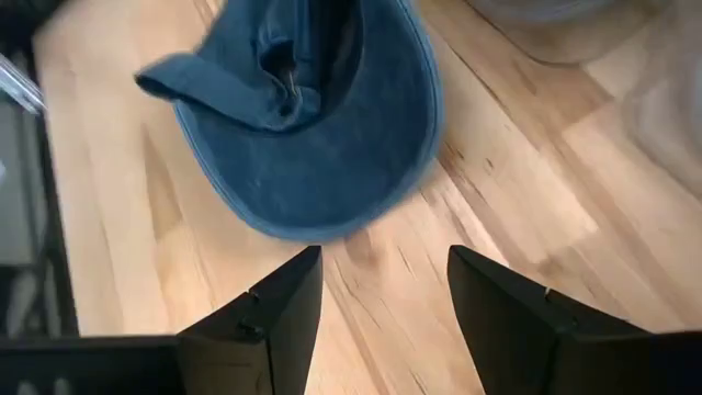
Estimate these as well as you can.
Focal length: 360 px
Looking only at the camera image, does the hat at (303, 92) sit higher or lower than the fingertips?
higher
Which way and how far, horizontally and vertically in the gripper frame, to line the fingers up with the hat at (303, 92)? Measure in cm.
4.6 centimeters left, 3.9 centimeters up
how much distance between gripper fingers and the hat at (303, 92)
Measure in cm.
15.9 centimeters
